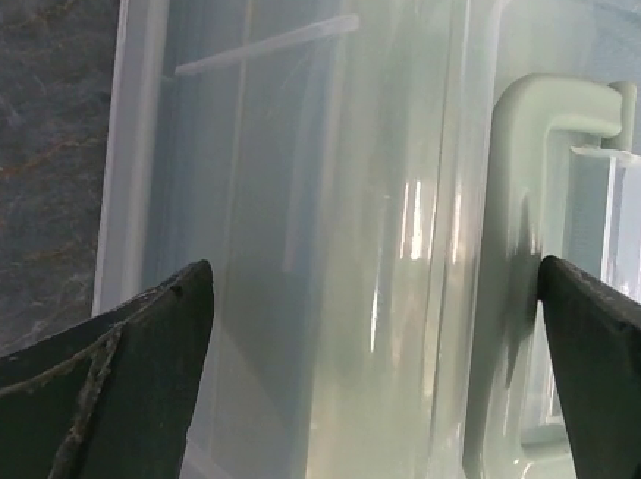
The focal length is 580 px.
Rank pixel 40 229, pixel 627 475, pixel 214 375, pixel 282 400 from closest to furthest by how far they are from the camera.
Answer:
pixel 627 475, pixel 282 400, pixel 214 375, pixel 40 229

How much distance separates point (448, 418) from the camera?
12.3cm

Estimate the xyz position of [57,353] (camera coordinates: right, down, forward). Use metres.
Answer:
(-0.040, 0.018, 0.095)

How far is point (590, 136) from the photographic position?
15.1 cm

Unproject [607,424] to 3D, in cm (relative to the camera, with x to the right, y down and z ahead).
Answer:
(5.3, 3.4, 10.3)

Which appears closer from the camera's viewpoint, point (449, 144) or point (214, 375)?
point (449, 144)

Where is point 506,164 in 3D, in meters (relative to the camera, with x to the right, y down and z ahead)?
(0.044, -0.018, 0.131)

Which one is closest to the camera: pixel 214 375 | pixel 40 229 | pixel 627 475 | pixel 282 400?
pixel 627 475

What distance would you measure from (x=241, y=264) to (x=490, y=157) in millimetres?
63

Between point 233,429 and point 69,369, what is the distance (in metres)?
0.053

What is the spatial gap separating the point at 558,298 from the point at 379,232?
0.163 ft

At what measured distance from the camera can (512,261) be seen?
0.133m

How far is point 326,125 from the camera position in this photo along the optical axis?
0.364 feet

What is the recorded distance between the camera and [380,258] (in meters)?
0.113

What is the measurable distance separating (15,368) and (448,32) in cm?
9.8

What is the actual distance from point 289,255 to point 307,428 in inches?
1.31

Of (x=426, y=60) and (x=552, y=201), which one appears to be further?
(x=552, y=201)

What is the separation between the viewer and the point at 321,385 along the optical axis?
0.111 meters

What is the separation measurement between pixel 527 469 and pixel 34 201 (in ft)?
0.773

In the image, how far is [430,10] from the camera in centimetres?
11.5

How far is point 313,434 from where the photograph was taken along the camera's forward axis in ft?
0.363

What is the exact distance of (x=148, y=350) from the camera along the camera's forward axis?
4.39 inches

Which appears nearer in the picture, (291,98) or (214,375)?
(291,98)
